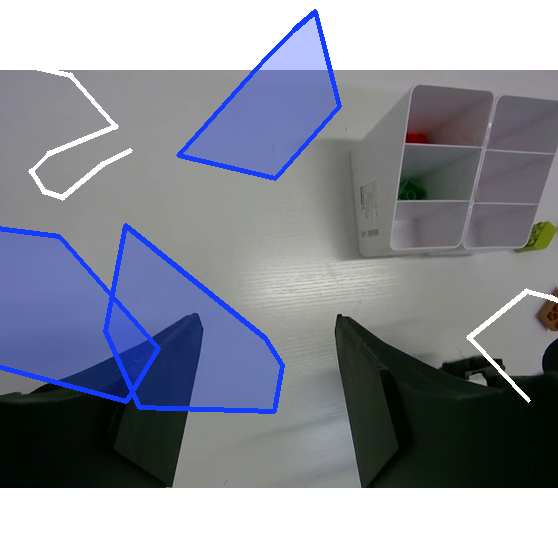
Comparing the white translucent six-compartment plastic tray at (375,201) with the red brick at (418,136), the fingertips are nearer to the white translucent six-compartment plastic tray.
